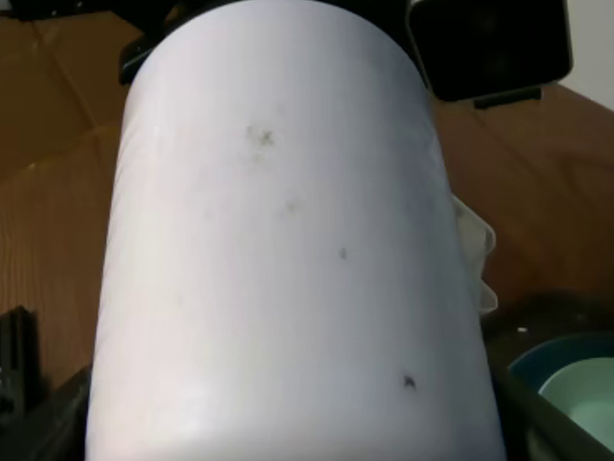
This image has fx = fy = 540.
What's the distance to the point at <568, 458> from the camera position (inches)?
Roughly 3.0 in from the viewpoint.
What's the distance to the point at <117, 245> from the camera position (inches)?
Roughly 3.7 in from the viewpoint.
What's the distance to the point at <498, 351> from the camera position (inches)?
Roughly 18.9 in from the viewpoint.
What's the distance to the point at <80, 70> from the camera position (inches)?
Roughly 33.1 in from the viewpoint.
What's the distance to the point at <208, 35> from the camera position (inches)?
Roughly 3.9 in from the viewpoint.
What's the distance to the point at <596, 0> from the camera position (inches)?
Roughly 24.1 in from the viewpoint.
